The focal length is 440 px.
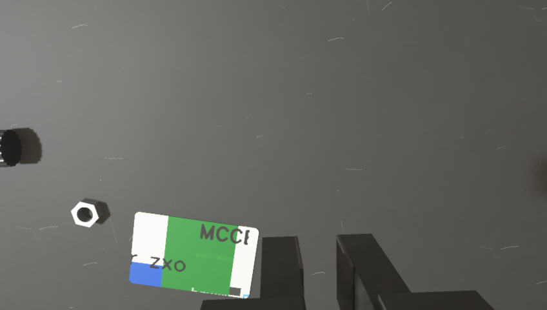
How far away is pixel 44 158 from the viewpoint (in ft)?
0.975

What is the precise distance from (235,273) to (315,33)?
17.3cm

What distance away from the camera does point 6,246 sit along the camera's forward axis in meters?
0.310

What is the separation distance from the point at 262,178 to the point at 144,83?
0.099 meters

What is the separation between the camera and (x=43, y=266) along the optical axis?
0.314m

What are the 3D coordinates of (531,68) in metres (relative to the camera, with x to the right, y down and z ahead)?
(0.167, -0.056, 0.286)

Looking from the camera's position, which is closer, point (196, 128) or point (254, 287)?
point (196, 128)

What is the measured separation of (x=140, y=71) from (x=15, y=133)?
92 mm

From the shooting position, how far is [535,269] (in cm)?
31.7

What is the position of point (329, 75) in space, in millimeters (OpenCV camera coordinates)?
(37, -51, 287)

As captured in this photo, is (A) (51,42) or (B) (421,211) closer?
(A) (51,42)

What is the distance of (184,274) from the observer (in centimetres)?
31.5

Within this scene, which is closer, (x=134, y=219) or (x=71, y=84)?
(x=71, y=84)

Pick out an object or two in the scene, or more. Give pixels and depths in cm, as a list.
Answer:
- nut (82,217): 30.2 cm
- card (193,254): 31.2 cm

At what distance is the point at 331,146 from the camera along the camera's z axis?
297 mm

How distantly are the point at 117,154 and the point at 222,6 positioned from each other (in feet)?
0.390

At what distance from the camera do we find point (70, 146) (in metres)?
0.296

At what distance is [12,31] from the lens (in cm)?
28.0
